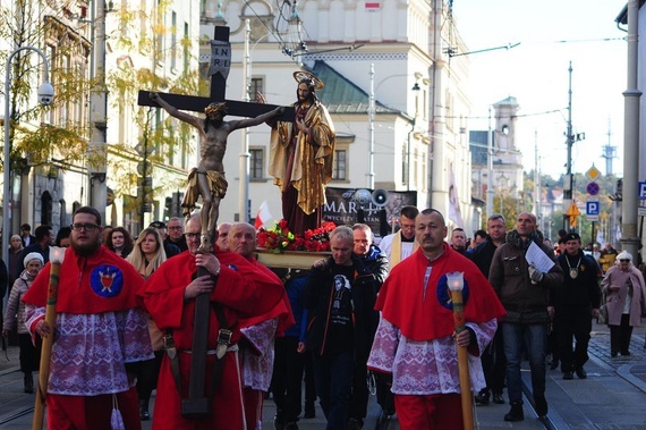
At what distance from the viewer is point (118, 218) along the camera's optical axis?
4385 cm

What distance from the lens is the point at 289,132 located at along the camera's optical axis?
17.1 m

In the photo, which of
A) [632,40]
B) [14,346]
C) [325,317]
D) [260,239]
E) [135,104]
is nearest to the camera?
[325,317]

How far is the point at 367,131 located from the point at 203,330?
71.8 meters

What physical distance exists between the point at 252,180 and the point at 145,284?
6980cm

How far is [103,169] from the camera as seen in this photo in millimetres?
28215

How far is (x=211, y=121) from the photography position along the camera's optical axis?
9524mm

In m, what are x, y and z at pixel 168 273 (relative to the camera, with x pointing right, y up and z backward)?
(-0.90, -0.34, -8.20)

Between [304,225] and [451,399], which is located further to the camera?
[304,225]

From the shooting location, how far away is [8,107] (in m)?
25.1

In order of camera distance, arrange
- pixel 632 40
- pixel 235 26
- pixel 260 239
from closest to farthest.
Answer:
pixel 260 239
pixel 632 40
pixel 235 26

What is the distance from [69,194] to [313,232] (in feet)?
76.2

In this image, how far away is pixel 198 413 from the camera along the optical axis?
788 cm

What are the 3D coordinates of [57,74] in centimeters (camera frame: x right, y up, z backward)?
(-559, 296, -2962)

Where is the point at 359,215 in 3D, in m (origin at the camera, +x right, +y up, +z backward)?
(0.61, 0.00, -23.23)

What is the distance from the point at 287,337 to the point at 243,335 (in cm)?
431

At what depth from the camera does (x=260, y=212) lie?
66.3ft

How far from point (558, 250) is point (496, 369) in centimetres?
1256

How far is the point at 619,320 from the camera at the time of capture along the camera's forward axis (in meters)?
20.7

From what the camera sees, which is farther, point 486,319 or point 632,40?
point 632,40

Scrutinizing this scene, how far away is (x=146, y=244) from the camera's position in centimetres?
1335

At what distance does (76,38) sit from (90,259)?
1146 inches

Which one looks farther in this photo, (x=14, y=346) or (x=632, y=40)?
(x=632, y=40)
